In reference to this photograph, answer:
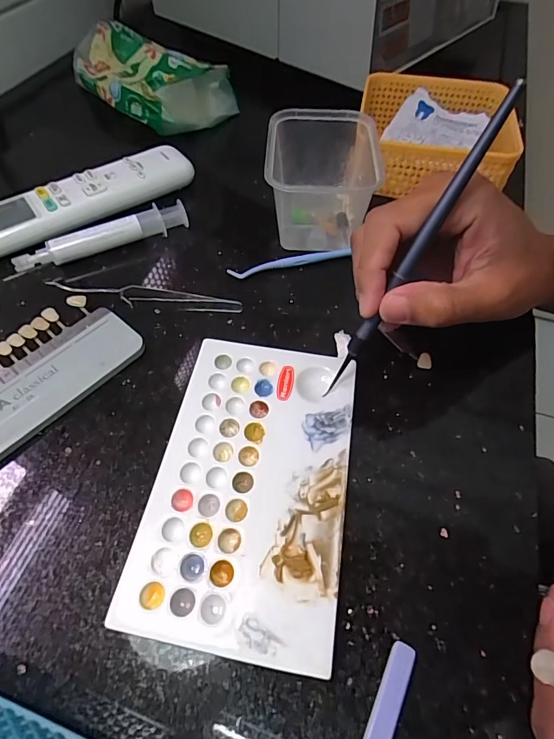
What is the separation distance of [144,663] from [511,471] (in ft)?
0.651

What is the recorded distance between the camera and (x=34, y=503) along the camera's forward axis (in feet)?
0.675

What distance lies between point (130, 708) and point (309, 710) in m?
0.071

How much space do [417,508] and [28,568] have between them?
7.40 inches

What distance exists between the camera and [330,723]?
16.0 cm

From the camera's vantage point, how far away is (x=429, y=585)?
18.7cm

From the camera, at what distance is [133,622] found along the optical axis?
0.554ft

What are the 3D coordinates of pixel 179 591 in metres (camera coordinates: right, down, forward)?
(-0.042, 0.095, 0.176)

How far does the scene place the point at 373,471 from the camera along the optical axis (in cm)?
21.7

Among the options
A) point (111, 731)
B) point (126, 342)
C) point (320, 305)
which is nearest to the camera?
point (111, 731)

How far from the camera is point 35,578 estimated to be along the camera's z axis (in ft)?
0.614

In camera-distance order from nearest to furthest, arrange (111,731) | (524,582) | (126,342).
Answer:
(111,731) < (524,582) < (126,342)

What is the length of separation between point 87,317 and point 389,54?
0.448 metres

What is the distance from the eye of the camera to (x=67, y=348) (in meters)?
0.252

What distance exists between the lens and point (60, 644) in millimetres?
173

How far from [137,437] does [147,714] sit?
121mm

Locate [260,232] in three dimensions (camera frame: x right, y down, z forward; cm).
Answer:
(-1.3, -10.9, 32.5)

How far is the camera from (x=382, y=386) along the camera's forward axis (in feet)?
0.807

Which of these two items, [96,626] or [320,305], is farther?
[320,305]

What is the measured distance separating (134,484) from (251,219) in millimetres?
226

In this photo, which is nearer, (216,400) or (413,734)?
(413,734)

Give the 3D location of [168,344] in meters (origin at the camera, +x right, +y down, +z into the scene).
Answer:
(-0.070, -0.016, 0.264)

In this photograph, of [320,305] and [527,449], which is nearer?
[527,449]
